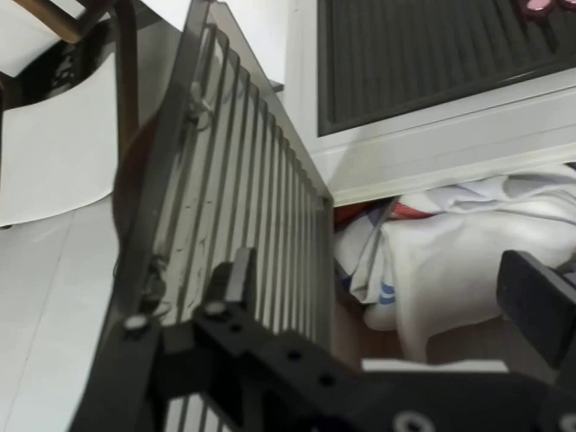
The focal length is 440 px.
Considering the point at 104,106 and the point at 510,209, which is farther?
the point at 104,106

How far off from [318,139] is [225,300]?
0.282 meters

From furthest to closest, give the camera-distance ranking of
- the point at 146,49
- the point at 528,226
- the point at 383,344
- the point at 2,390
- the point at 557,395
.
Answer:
1. the point at 146,49
2. the point at 2,390
3. the point at 383,344
4. the point at 528,226
5. the point at 557,395

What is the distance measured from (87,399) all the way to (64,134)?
1.045 m

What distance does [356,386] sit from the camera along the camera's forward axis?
0.083 m

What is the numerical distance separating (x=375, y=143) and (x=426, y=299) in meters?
0.140

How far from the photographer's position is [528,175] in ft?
1.036

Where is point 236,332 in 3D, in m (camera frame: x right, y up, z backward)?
(-0.013, -0.028, -0.107)

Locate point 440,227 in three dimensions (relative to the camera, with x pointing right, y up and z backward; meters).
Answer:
(0.117, -0.009, -0.338)

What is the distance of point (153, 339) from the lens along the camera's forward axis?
0.102 m

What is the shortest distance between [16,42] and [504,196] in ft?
3.808

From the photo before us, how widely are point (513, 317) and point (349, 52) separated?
329 mm

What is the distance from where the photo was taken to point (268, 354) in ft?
0.300

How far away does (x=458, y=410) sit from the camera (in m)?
0.085

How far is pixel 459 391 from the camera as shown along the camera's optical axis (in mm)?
90

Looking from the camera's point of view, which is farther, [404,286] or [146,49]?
[146,49]

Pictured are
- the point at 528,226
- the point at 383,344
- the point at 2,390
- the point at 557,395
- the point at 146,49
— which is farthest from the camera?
the point at 146,49

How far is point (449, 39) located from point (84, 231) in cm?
84.3

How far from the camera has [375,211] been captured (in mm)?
361

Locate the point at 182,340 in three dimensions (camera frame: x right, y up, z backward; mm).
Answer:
(-26, -31, -111)

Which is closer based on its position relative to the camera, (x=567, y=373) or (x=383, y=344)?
(x=567, y=373)

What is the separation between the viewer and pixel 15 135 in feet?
3.543

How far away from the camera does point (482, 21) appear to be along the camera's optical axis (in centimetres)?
36.5
